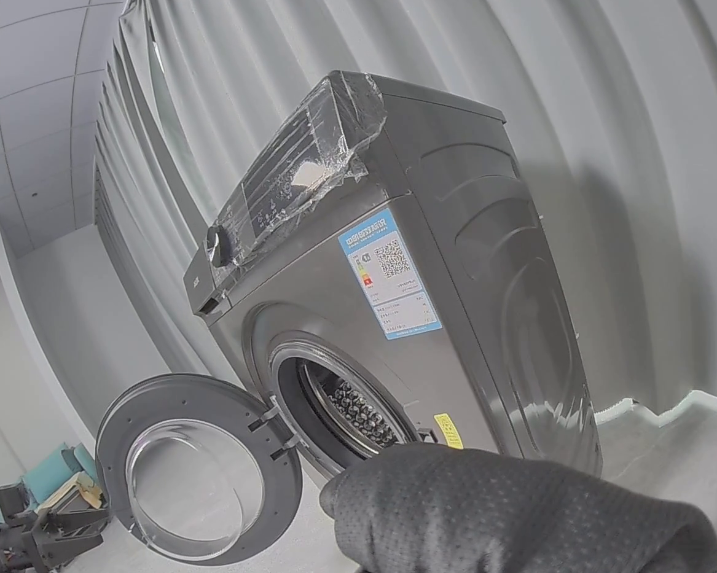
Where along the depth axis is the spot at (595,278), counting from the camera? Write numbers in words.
Six hundred forty-four millimetres
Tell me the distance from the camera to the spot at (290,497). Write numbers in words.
Six hundred three millimetres
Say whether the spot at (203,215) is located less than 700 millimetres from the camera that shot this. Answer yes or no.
No
